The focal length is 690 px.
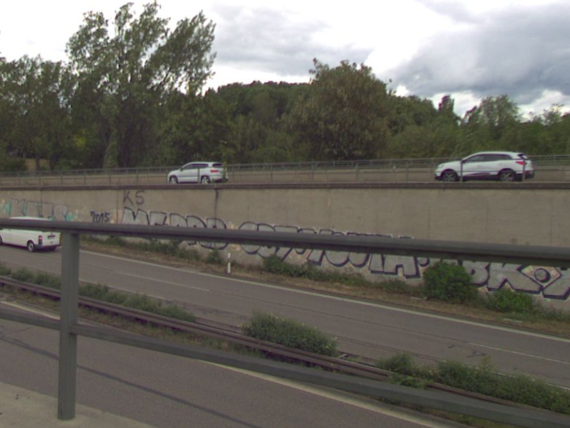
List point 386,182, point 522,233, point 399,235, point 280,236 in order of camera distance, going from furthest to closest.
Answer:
point 386,182
point 280,236
point 399,235
point 522,233

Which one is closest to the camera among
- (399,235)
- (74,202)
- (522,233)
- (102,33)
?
(522,233)

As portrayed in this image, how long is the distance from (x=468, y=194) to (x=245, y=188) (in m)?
11.7

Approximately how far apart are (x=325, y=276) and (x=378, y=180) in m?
8.16

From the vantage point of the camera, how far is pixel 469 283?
33.9 meters

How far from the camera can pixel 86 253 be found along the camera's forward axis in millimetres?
42926

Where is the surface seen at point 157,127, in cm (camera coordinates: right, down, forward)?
(-1133, -744, 6065)

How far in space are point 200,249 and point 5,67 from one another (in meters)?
34.5

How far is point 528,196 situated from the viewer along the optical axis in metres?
32.9

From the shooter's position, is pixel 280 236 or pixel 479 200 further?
pixel 280 236

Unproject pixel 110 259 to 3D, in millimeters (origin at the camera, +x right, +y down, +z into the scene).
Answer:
(-10563, 2786, 41432)

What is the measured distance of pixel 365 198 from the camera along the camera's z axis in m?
36.4

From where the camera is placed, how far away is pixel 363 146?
45700 mm

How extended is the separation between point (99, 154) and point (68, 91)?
9.58m

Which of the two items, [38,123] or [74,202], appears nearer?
[74,202]

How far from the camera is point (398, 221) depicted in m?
35.6

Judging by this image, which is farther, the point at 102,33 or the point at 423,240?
the point at 102,33

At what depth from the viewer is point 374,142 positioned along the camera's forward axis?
150 ft

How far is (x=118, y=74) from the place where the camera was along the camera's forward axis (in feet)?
197

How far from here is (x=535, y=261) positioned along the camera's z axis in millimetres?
32878

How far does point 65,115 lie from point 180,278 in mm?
41796

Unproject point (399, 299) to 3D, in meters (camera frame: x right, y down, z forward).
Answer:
(5.04, 3.81, 34.34)

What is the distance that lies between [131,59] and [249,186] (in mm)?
25740
